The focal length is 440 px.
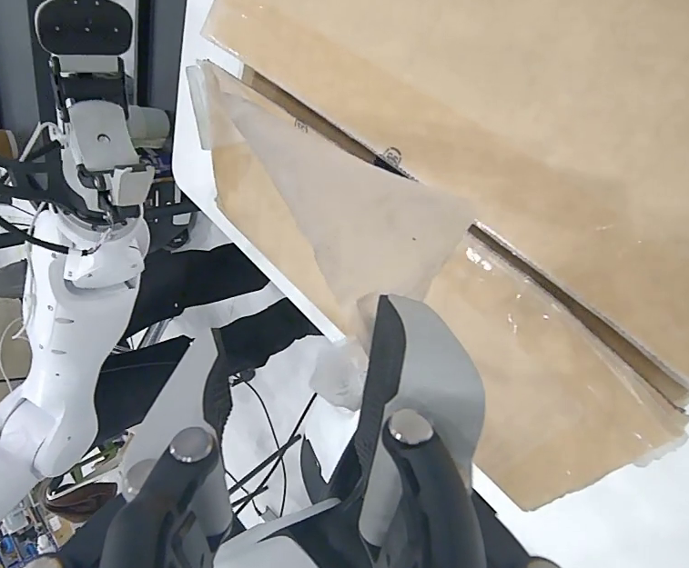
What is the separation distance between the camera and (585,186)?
159 millimetres

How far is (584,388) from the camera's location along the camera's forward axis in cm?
18.3

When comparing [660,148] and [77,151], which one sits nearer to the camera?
[660,148]

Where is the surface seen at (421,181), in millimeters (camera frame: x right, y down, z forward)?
(32, -43, 195)

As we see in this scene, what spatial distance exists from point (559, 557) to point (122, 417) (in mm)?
753

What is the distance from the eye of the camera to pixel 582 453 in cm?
19.3

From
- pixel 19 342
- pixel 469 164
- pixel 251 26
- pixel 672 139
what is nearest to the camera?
pixel 672 139

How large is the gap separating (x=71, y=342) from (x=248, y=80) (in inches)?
14.27

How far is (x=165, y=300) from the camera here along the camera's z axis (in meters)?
1.012

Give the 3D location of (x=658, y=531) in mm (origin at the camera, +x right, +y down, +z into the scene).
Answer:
(256, 203, 349)

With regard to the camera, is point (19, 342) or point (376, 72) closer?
point (376, 72)

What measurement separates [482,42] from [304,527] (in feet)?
2.235

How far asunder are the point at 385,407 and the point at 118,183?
0.275m

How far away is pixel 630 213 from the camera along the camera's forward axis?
15.2 centimetres

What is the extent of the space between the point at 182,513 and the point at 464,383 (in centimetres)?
5.9

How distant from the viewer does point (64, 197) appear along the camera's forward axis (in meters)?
0.347

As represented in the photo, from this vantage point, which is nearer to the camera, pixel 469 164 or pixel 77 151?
pixel 469 164

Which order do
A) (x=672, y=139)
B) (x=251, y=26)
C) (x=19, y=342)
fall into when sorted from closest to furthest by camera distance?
(x=672, y=139), (x=251, y=26), (x=19, y=342)

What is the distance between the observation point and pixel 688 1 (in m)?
0.137

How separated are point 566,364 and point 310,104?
0.171 meters

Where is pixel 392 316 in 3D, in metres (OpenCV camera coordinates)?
(0.011, 0.009, 0.106)

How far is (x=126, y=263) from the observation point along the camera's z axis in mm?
425

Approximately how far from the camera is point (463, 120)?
0.599ft
